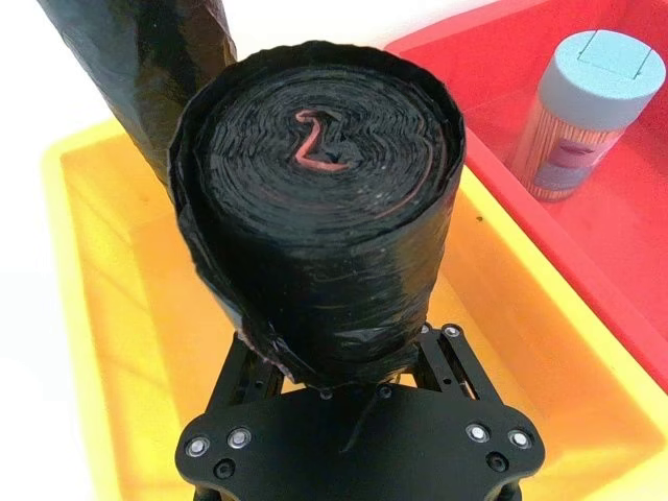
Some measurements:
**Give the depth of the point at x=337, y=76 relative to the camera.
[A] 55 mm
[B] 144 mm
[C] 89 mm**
[C]

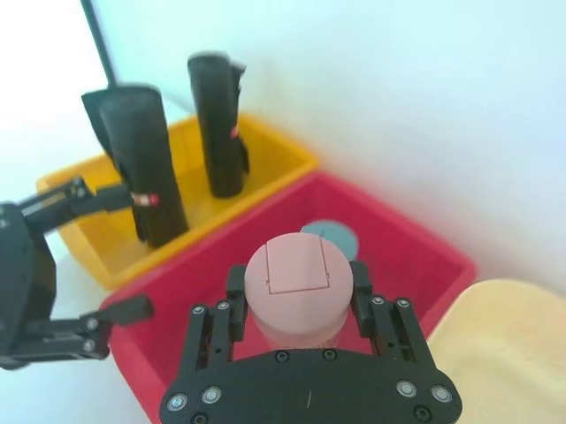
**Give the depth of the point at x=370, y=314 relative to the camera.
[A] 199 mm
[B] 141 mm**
[B]

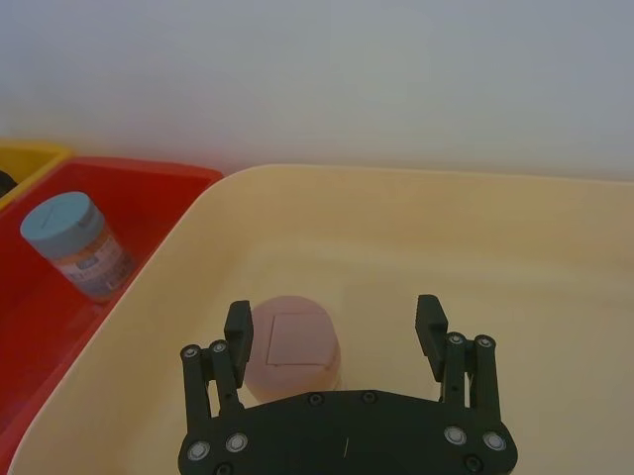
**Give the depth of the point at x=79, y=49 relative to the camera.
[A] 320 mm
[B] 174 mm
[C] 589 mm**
[A]

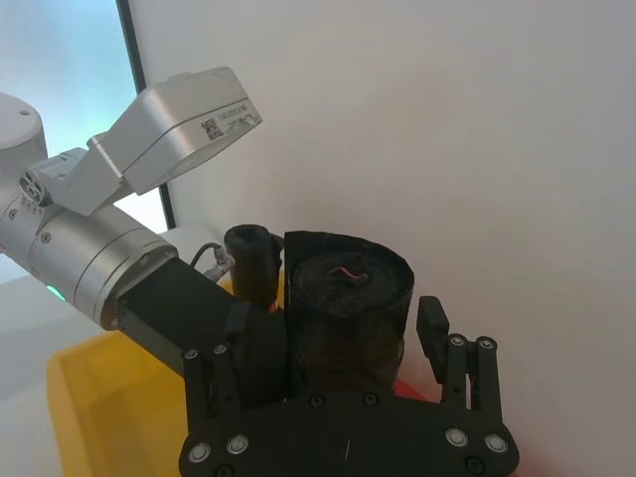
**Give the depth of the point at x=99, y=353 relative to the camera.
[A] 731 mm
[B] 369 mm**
[B]

